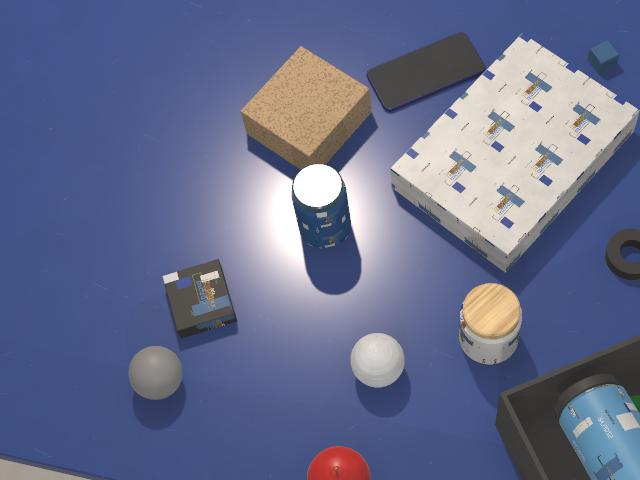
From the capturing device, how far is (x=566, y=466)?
1.434 metres

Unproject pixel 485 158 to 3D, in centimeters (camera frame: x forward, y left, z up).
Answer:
(156.4, -21.5, 10.6)

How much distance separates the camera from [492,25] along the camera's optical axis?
5.642ft

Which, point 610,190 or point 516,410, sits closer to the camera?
point 516,410

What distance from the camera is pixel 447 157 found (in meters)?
1.570

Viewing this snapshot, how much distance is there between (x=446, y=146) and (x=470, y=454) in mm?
401

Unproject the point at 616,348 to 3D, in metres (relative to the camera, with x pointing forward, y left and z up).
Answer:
(1.370, -0.337, -0.123)

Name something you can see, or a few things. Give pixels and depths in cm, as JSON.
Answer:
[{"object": "ball", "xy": [377, 360], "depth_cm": 144.8}]

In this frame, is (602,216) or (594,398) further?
(602,216)

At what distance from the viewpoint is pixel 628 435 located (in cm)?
131.5

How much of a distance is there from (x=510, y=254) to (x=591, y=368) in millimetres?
190

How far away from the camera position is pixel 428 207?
5.172 feet

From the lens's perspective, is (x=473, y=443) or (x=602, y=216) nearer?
(x=473, y=443)

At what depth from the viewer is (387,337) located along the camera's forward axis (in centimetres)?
146.9

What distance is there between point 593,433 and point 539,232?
12.64 inches

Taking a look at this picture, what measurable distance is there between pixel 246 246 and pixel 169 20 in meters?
0.394

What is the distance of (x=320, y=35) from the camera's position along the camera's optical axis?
5.702 ft

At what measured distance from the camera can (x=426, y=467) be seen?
4.762 ft
